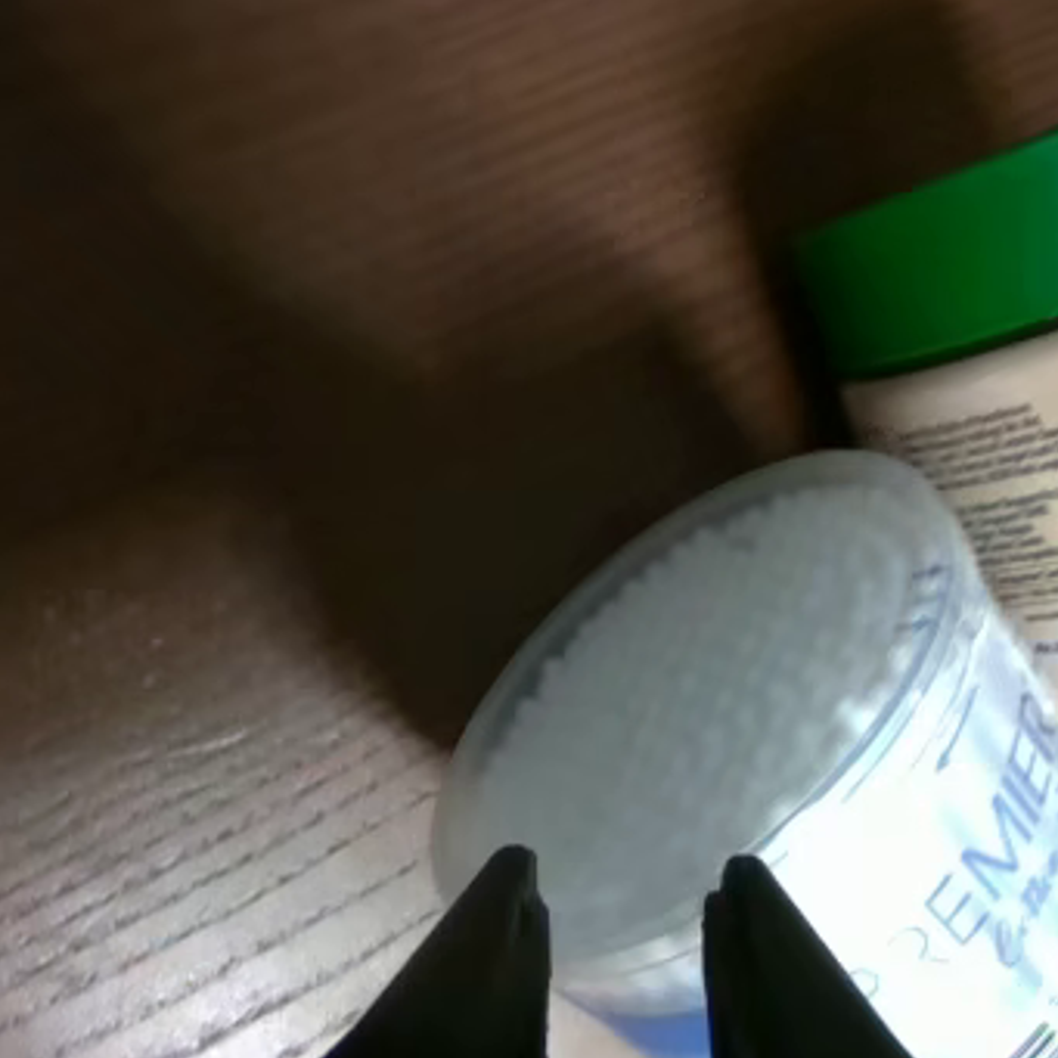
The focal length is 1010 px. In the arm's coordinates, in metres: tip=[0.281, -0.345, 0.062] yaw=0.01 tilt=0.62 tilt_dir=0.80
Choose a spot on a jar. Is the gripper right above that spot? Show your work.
Jar: at (1053, 302)
Spot straight below the gripper: (433, 769)
Gap right in the picture ≈ 0.069 m
Gap up in the picture ≈ 0.066 m
Picture right, in the arm's axes = (cos(yaw), sin(yaw)) = (cos(0.01), sin(0.01)) = (1.000, 0.010)
Picture up, in the arm's axes = (-sin(yaw), cos(yaw)) = (-0.010, 1.000)
Move = gap right * picture right + gap up * picture up = 0.069 * (1.000, 0.010) + 0.066 * (-0.010, 1.000) = (0.068, 0.067) m
New position = tip + move = (0.281, -0.345) + (0.068, 0.067) = (0.349, -0.278) m
Distance to move = sqrt(0.068^2 + 0.067^2) = 0.095 m
Lined up (within 0.02 m)? 0.095 >= 0.02, so no
